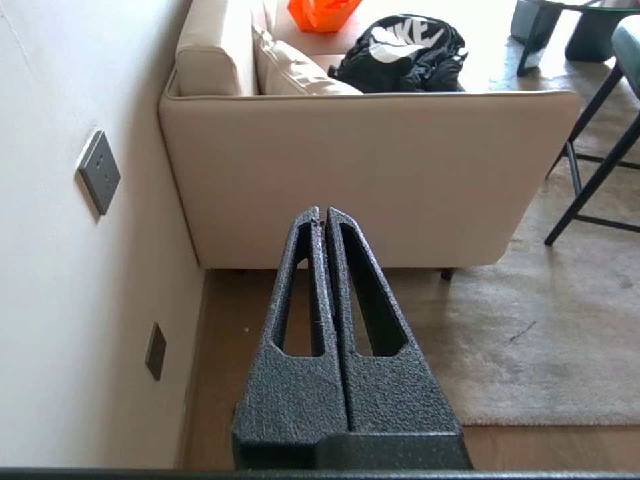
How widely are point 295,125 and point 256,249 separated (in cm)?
39.8

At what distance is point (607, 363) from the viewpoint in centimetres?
123.3

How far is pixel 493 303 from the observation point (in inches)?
52.88

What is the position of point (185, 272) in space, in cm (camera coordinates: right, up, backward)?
(-33.2, -8.0, -104.2)

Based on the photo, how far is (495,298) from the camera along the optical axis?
4.456 ft

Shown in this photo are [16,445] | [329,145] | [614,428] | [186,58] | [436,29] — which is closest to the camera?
[16,445]

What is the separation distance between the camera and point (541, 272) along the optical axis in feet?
4.706

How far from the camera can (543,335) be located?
50.36 inches

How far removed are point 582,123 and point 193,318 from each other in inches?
55.98

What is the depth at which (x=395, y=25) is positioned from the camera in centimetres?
138.2

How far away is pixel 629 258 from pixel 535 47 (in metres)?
1.386

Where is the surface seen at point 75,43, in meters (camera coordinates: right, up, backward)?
(-0.298, 0.240, -0.507)

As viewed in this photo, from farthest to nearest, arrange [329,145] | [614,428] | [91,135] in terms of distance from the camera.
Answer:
[614,428]
[329,145]
[91,135]

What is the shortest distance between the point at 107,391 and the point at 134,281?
0.184 m

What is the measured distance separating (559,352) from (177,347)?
3.370ft

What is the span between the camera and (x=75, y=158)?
50.5cm

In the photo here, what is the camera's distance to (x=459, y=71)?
1.318m

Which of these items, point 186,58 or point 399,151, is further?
point 399,151

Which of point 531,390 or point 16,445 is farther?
point 531,390

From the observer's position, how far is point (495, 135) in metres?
0.918

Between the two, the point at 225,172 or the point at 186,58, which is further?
the point at 225,172

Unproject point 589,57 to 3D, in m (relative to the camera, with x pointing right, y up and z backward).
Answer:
(1.441, 0.983, -2.462)

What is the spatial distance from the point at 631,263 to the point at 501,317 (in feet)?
1.696
